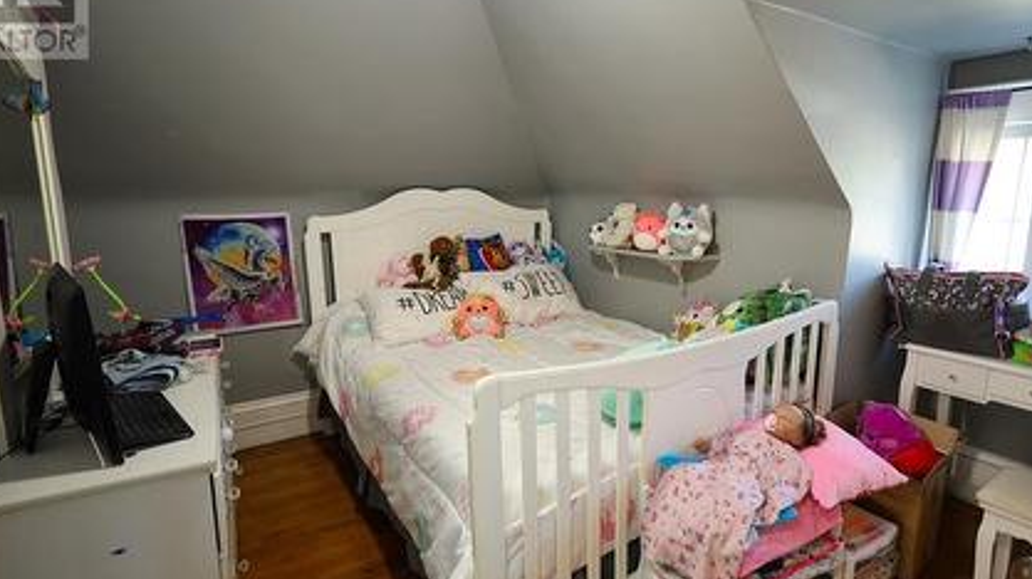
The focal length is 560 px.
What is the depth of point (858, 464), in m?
1.58
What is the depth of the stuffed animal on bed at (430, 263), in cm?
308.0
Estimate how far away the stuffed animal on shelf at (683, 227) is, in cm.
262.1
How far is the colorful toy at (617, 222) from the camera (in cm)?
296.3
